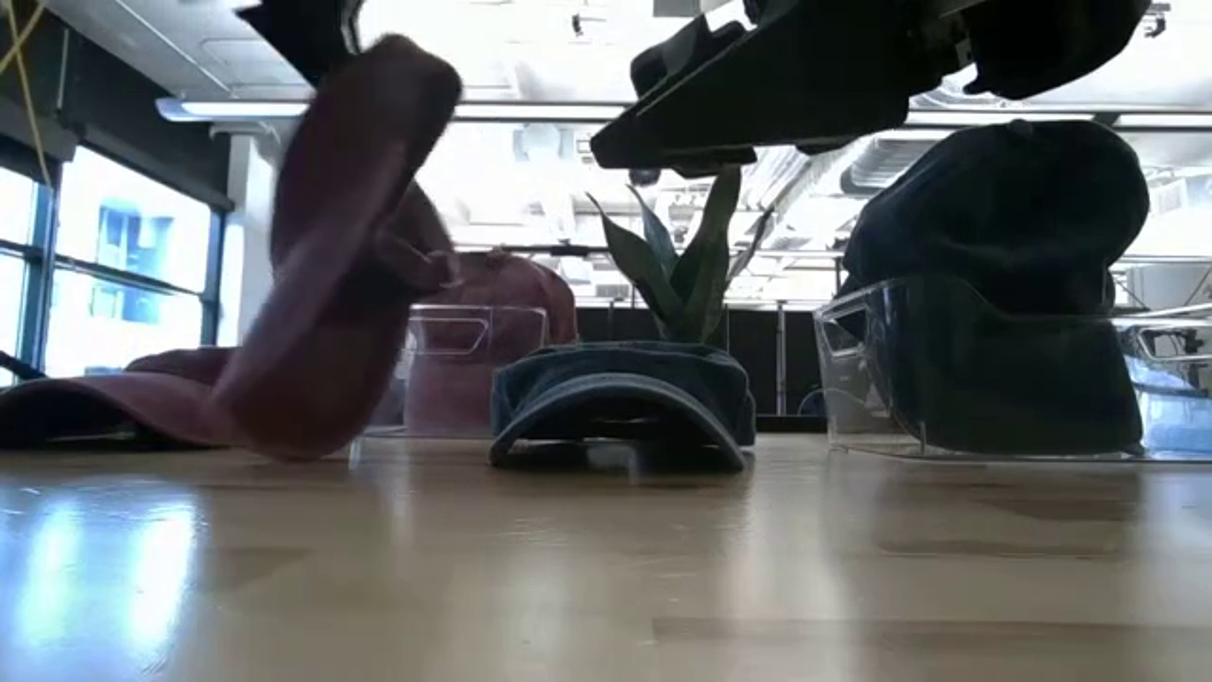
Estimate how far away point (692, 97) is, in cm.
18.1
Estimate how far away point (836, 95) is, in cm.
19.0
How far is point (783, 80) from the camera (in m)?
0.189
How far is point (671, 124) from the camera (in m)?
0.182
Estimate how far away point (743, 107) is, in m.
0.185
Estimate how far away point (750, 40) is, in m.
0.181
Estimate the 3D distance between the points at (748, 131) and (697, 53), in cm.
6.3
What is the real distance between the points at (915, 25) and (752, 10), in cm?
8.5
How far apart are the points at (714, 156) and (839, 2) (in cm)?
6.7
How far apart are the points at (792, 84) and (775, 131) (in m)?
0.016
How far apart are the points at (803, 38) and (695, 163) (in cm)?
5.6
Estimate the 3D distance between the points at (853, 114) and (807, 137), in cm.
1.4
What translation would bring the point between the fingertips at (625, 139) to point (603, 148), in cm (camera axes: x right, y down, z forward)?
-0.7, -0.1, 1.3
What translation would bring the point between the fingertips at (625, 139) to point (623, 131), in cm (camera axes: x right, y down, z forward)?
0.0, -0.8, 1.6
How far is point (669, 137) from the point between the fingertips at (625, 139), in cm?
2.0
